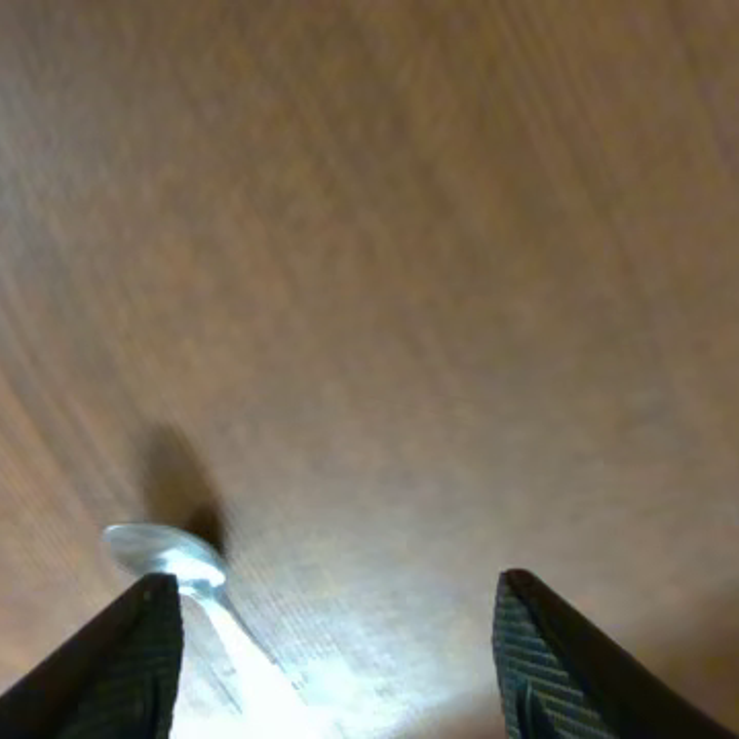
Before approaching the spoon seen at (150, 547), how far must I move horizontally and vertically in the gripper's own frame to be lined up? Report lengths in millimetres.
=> left by 57 mm; down by 61 mm
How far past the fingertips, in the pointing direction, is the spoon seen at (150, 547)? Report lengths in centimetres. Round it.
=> 8 cm
